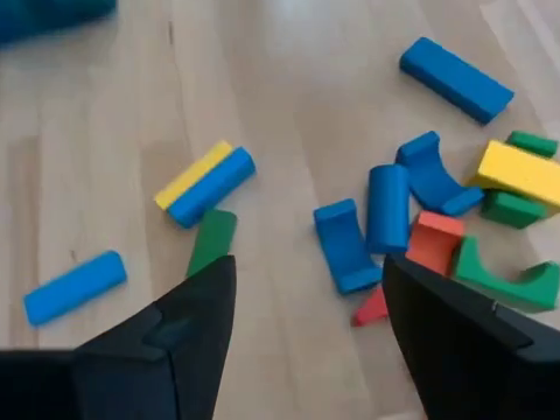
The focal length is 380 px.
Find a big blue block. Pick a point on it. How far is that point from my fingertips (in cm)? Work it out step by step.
Where the fingertips would meet: pixel (309, 273), depth ≈ 10.9 cm
Big blue block: pixel (473, 91), depth ≈ 29.8 cm
Forward = object depth − fingertip depth = 29.8 − 10.9 = 18.9 cm
Right of the fingertips ≈ 14.9 cm
Down from the fingertips ≈ -11.2 cm
Distance = √(forward² + right² + down²) = √(18.9² + 14.9² + (-11.2)²) = 26.5 cm
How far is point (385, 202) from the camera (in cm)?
26.5
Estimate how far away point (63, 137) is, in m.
0.351
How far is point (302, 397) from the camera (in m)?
0.254
